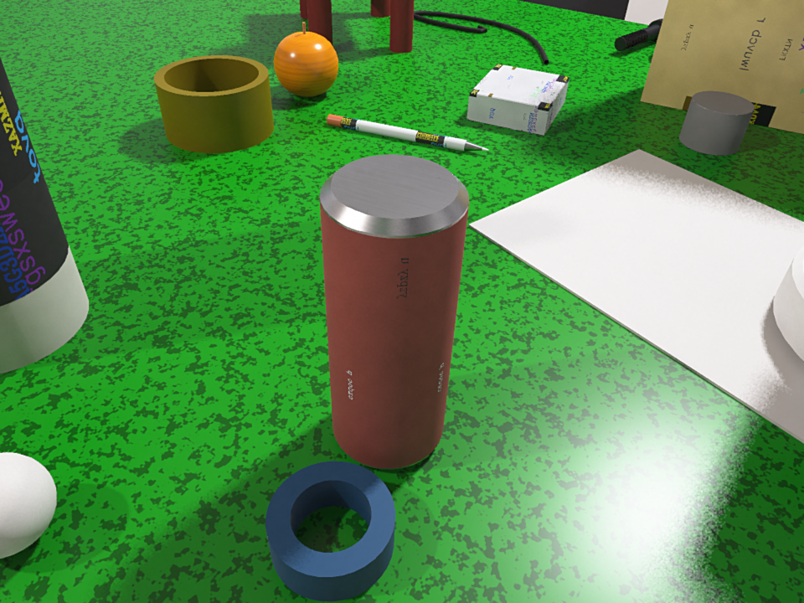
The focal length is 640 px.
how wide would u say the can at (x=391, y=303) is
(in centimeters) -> 5.0 cm
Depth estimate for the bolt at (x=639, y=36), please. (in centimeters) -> 74.2 cm
